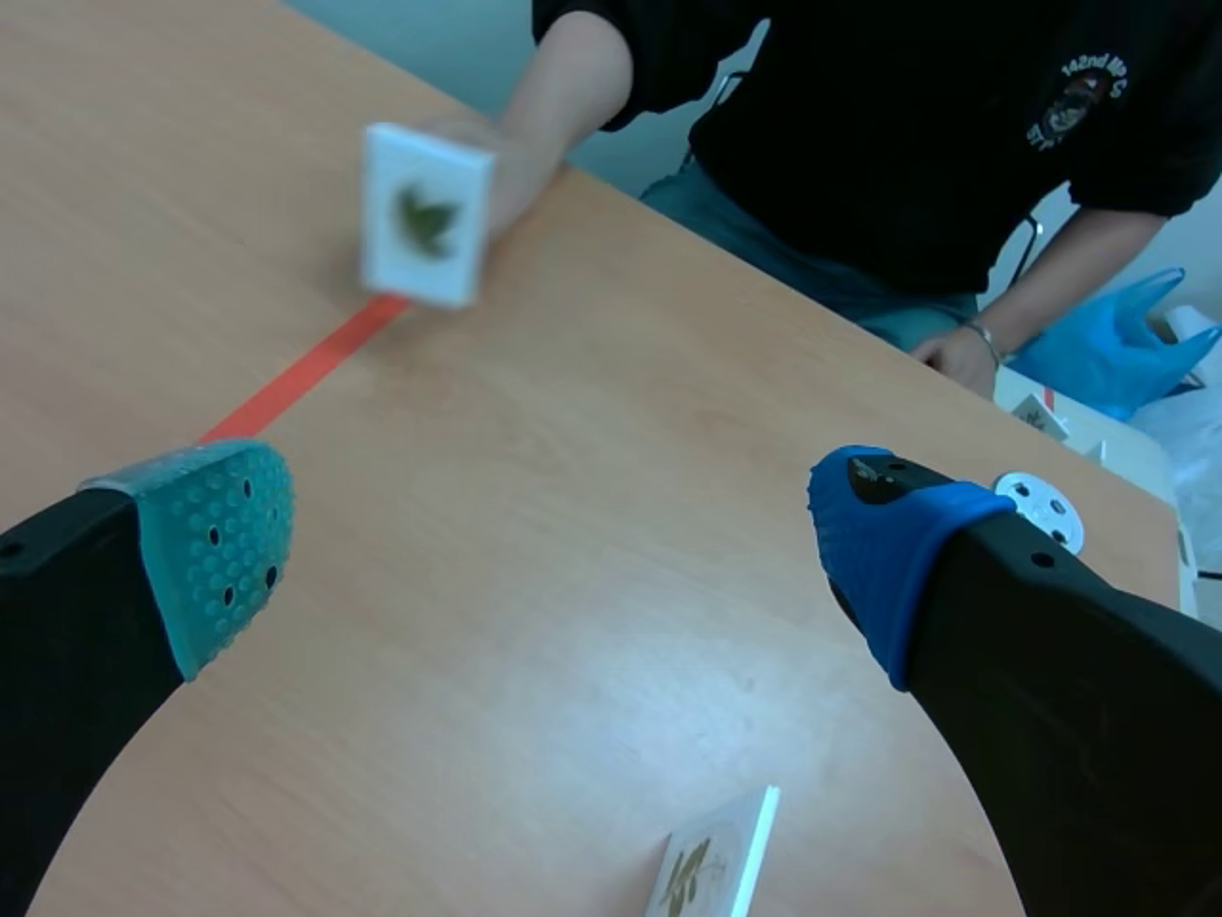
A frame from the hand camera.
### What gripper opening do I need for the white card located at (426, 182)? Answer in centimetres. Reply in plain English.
That'd be about 7 centimeters.

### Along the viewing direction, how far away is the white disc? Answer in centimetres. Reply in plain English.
The depth is 59 centimeters.

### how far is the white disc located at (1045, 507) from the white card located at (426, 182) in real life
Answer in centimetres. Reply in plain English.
They're about 51 centimeters apart.

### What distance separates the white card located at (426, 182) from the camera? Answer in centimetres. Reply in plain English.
Its depth is about 41 centimeters.

